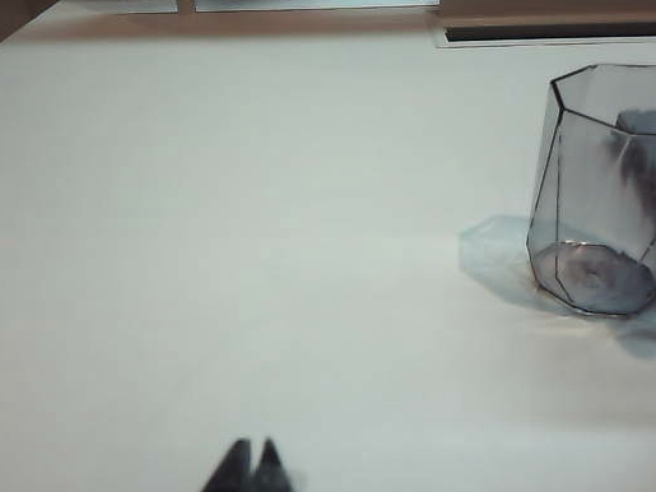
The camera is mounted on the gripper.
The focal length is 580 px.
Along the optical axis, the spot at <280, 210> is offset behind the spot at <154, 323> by 7.9 cm.
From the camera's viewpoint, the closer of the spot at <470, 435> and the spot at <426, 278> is the spot at <470, 435>.
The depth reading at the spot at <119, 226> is 38.0 cm.
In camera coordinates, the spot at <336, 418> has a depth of 25.6 cm.
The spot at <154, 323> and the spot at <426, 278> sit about 15.1 cm from each other.
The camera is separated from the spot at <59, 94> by 56.3 cm.
